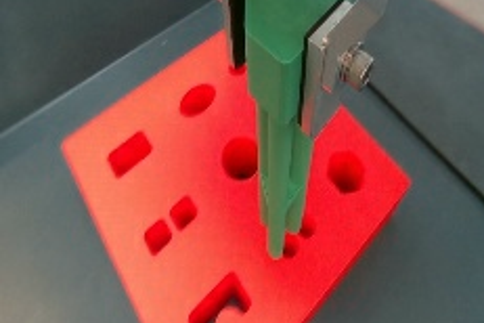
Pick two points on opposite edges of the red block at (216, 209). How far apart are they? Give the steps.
Physical span ≈ 23.0 cm
Opposite edges: (117, 104), (314, 313)
Apparent span = sqrt((314 - 117)^2 + (313 - 104)^2) = 287 px
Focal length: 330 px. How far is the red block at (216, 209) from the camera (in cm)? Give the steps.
Depth = focal length * physical span / apparent span = 330 * 23.0 / 287 = 26.4 cm
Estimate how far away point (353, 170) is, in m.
0.311
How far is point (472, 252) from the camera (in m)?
0.317
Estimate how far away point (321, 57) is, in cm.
11.4
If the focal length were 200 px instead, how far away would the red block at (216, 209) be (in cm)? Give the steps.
Depth = focal length * physical span / apparent span = 200 * 23.0 / 287 = 16.0 cm
